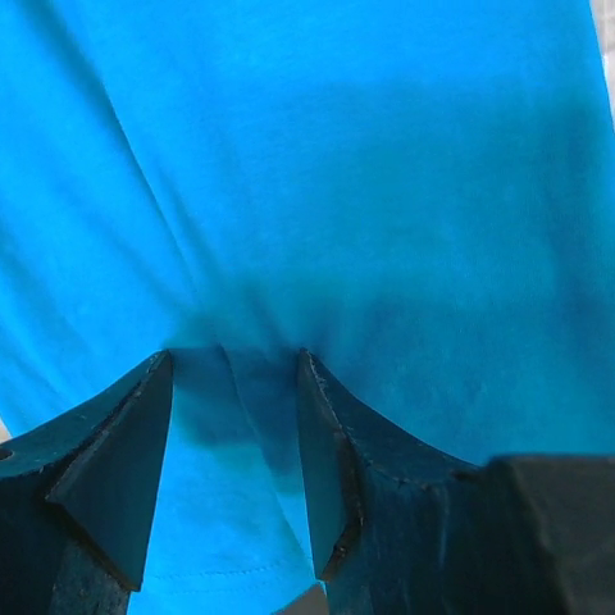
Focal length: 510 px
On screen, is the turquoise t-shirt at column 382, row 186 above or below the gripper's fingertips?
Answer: The turquoise t-shirt at column 382, row 186 appears above the gripper's fingertips in the frame.
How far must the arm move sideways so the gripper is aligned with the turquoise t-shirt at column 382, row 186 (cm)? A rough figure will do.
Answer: 4 cm right, more or less.
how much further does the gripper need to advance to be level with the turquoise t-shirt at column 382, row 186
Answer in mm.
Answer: Looks like 25 mm.
